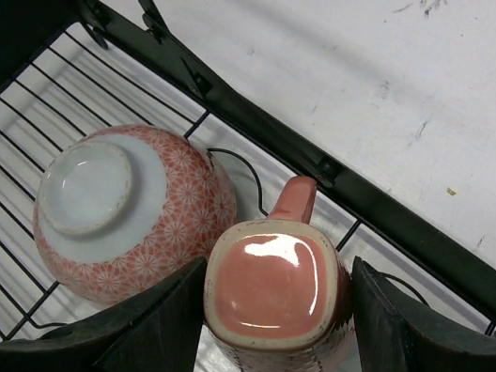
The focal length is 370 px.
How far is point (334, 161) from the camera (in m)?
0.178
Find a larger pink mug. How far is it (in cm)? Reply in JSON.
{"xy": [277, 304], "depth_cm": 11.5}
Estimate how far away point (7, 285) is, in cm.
25.8
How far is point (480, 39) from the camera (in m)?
0.266
